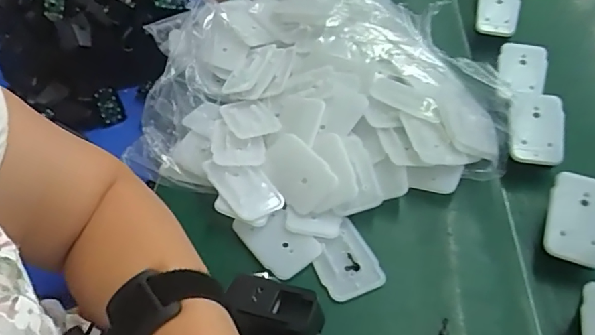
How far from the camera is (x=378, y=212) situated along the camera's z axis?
0.41 metres

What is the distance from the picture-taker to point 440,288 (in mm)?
361

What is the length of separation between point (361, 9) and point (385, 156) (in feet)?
0.60

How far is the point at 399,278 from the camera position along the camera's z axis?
0.37m

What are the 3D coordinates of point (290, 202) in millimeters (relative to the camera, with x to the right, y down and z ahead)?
(-6, 28, 408)

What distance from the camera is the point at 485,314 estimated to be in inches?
13.59

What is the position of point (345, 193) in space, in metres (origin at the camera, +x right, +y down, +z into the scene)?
(0.038, 0.020, 0.396)

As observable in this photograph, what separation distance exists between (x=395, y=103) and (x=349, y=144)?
6.4 cm

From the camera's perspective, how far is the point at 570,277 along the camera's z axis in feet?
1.21

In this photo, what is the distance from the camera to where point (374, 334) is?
34.3 centimetres

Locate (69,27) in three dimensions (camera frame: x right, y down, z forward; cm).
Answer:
(-38.4, -23.6, 82.2)

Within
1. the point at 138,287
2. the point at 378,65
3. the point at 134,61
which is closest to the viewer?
the point at 138,287

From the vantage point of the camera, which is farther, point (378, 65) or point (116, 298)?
point (378, 65)

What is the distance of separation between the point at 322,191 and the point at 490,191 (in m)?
0.14

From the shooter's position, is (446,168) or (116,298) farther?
(446,168)

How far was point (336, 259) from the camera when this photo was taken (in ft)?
1.24

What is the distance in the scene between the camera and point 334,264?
377mm

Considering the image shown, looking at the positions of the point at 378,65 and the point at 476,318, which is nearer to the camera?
the point at 476,318

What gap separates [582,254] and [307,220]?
0.20 metres

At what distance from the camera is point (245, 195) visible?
401 millimetres

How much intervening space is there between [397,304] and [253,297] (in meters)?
0.10

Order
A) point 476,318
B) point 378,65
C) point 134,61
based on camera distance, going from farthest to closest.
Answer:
point 134,61
point 378,65
point 476,318

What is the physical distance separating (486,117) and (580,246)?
0.387 ft
